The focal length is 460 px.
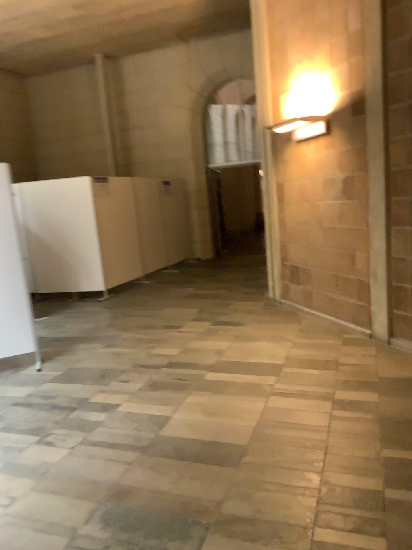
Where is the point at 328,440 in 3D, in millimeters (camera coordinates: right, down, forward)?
(722, 991, 2711)

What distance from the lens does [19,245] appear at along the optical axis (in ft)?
14.4

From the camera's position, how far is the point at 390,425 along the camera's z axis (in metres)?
2.84

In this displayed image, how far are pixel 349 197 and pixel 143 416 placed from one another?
2788mm

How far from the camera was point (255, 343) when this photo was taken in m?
4.50

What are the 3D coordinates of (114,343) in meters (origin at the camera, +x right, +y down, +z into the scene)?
(-0.97, 0.73, 4.77)

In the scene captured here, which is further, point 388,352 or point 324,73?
point 324,73

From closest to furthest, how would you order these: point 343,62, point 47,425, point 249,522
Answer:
point 249,522 < point 47,425 < point 343,62

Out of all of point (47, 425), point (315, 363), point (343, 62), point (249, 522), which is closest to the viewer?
point (249, 522)

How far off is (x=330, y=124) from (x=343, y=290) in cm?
165

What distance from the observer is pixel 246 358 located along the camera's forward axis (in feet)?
13.5

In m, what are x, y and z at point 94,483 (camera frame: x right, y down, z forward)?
(-0.61, 1.14, 2.47)

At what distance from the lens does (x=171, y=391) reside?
356 cm

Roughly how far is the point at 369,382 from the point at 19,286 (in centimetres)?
320

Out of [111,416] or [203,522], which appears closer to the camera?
[203,522]

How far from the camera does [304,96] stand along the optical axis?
468 centimetres

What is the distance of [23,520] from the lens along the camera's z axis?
7.30 feet

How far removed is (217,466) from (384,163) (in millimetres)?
2842

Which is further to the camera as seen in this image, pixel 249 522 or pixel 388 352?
pixel 388 352

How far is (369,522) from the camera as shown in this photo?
205 centimetres

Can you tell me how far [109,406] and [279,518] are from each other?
1652mm

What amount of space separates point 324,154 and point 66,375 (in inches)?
129

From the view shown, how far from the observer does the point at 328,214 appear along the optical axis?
15.5 ft
